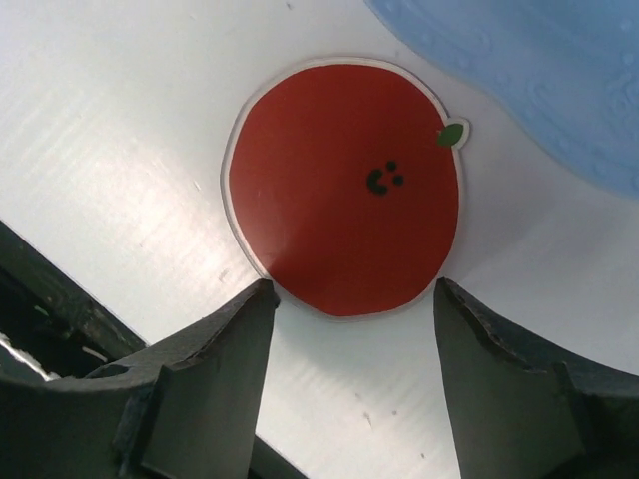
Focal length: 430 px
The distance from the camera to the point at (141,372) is 2.9 inches.
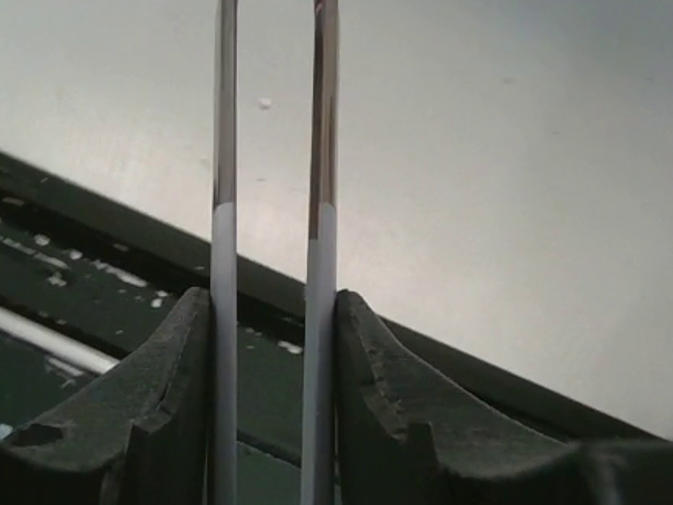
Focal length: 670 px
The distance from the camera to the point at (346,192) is 11.7 inches.
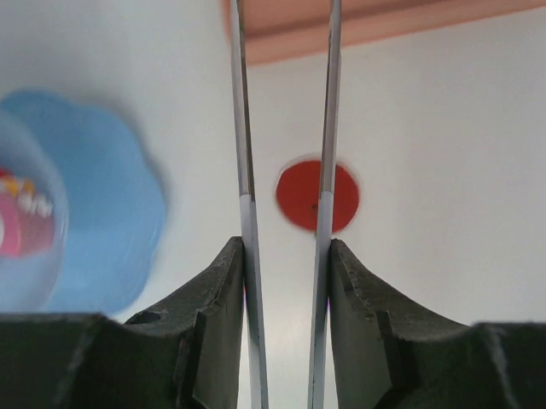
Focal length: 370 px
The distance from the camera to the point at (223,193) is 15.4 inches.
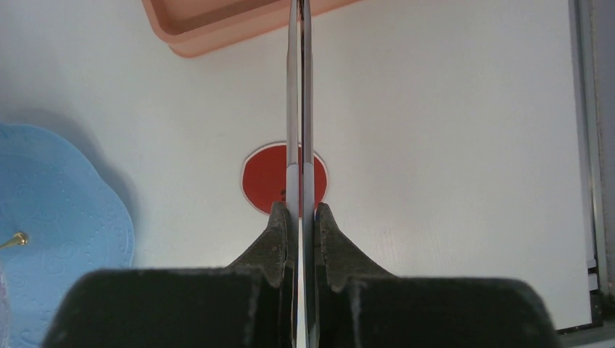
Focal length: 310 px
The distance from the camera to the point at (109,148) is 12.3 inches.
